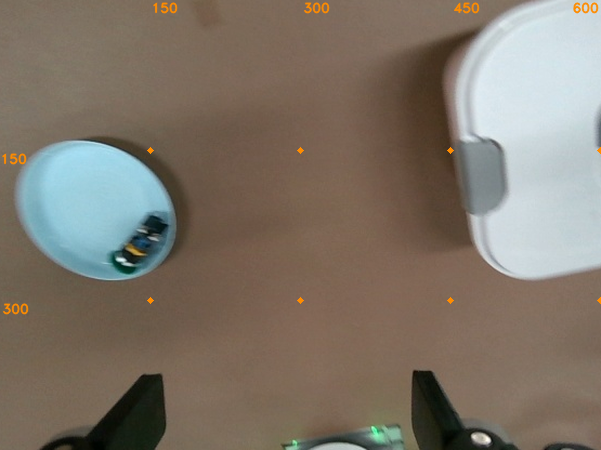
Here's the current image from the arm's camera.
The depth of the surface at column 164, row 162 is 0.51 metres.
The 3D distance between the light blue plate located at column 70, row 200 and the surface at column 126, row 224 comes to 0.07 metres.
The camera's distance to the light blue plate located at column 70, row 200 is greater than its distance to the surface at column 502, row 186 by 0.19 metres.
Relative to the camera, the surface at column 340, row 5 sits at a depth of 0.43 metres.
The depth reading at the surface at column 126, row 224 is 0.54 metres.
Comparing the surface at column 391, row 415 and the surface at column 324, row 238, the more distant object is the surface at column 391, row 415.
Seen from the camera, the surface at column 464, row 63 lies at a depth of 0.31 metres.
